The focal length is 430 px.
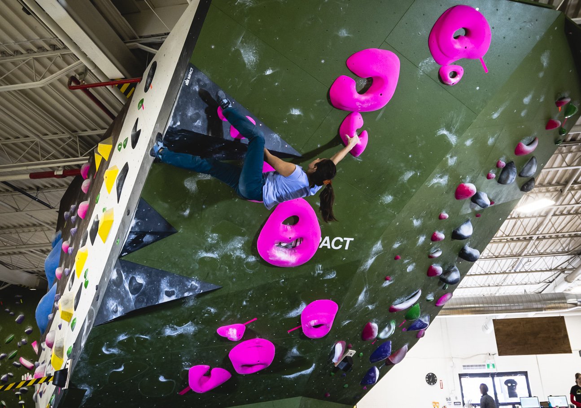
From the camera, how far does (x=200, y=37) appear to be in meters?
2.74

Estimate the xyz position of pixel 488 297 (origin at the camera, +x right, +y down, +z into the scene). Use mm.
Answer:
(6349, 3002, 13898)

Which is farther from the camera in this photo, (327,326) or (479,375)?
(479,375)

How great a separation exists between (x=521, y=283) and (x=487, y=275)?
2213 millimetres

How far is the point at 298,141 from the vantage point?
10.2 ft

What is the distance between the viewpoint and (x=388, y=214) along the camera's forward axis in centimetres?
357

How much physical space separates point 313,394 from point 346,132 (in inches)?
128

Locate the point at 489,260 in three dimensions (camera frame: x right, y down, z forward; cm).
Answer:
(697, 198, 1520)

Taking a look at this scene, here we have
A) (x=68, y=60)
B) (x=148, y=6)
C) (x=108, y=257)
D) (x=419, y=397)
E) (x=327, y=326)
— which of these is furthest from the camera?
(x=419, y=397)

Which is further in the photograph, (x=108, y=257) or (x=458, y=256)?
(x=458, y=256)

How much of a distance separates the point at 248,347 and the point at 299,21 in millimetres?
2725

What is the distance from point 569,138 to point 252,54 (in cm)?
835

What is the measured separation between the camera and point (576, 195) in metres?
11.7

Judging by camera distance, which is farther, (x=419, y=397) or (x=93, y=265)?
(x=419, y=397)

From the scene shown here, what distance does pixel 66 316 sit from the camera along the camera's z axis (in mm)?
4184

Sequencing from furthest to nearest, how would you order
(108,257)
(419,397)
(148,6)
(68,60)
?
(419,397) → (68,60) → (148,6) → (108,257)

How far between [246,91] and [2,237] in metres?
12.5

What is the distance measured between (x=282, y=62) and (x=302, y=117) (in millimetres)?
394

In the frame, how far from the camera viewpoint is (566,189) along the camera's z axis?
10.7m

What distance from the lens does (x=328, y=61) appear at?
9.61 feet

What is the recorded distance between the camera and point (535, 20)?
3141mm

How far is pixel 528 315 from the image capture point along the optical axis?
61.0 feet

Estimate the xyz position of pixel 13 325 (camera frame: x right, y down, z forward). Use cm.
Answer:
(-663, 291, 1038)
